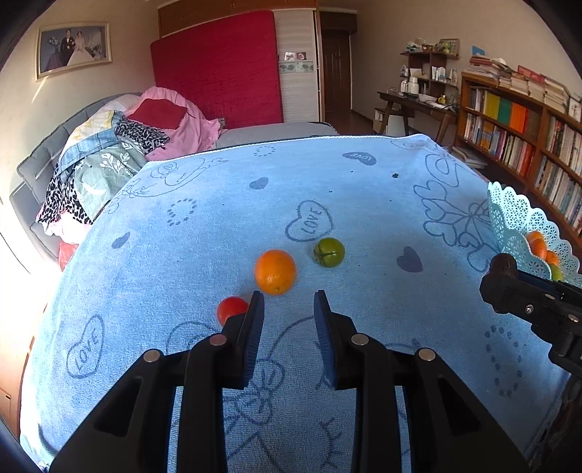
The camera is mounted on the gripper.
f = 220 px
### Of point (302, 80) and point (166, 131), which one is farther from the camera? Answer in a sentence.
That's point (302, 80).

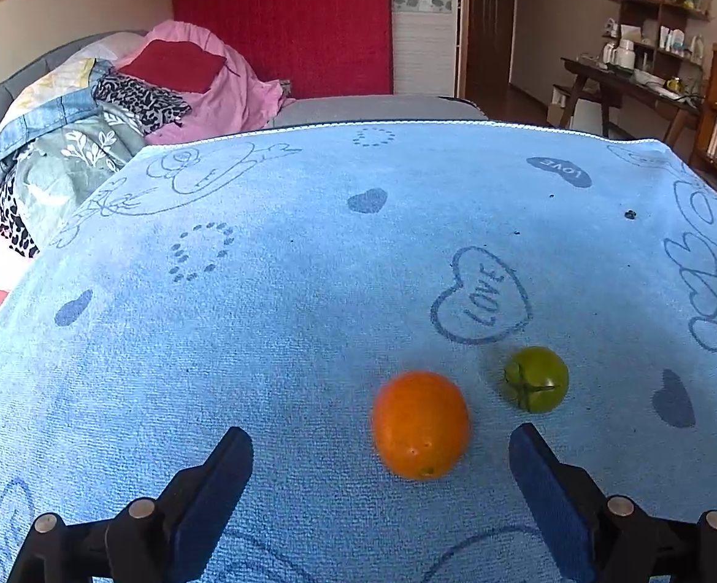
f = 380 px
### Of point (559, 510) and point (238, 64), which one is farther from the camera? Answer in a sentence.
That's point (238, 64).

